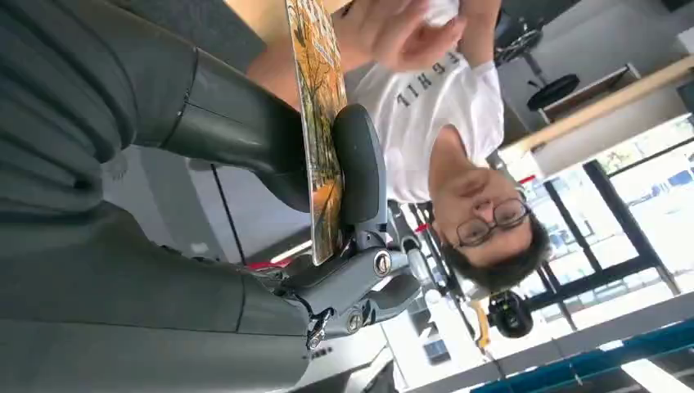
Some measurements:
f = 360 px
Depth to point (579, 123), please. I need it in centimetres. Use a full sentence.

From the lens, point (579, 123) is about 224.3cm away.

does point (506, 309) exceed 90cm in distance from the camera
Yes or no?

yes

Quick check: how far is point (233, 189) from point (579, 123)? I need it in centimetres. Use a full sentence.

Between point (233, 189) and point (579, 123), the distance is 270.6cm.

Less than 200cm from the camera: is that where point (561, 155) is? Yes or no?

no

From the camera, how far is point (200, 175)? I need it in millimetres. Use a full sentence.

Seen from the camera, point (200, 175) lies at a depth of 2650mm.

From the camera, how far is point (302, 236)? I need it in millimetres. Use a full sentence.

Point (302, 236) is at a depth of 5817mm.

